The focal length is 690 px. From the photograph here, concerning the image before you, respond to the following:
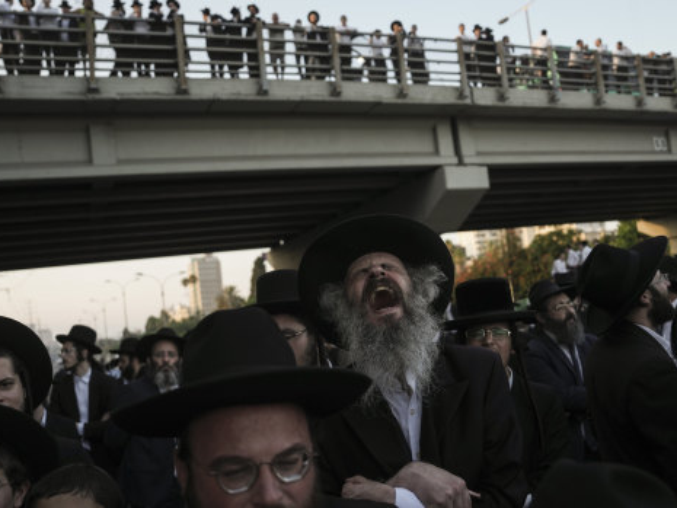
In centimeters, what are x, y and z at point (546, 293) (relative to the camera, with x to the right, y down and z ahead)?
(193, 36, 633)

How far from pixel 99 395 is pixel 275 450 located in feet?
22.7

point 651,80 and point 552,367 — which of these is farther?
point 651,80

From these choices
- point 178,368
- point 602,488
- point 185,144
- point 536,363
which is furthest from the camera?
point 185,144

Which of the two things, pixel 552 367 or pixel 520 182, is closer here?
pixel 552 367

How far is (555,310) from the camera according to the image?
20.1 ft

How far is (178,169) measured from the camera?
1718 centimetres

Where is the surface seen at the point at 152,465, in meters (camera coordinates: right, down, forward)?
(-1.76, 1.99, 6.51)

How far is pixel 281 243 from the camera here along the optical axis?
3140 centimetres

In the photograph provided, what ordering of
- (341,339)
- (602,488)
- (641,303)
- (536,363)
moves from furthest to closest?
(536,363) > (641,303) > (341,339) > (602,488)

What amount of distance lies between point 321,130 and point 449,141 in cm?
411

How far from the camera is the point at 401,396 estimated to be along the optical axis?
2941mm

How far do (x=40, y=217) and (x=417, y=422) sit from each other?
19.2 meters

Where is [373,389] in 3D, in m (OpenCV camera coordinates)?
(0.15, 0.57, 2.90)

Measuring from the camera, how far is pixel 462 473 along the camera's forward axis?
2.64m

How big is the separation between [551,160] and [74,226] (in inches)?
602

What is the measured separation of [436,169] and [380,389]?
1809 centimetres

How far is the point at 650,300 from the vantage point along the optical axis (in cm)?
389

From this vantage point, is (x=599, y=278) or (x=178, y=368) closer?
(x=599, y=278)

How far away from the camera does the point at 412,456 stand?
2.75 m

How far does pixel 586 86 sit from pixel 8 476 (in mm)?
23561

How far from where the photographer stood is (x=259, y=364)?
2.03 metres

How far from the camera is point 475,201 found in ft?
69.9
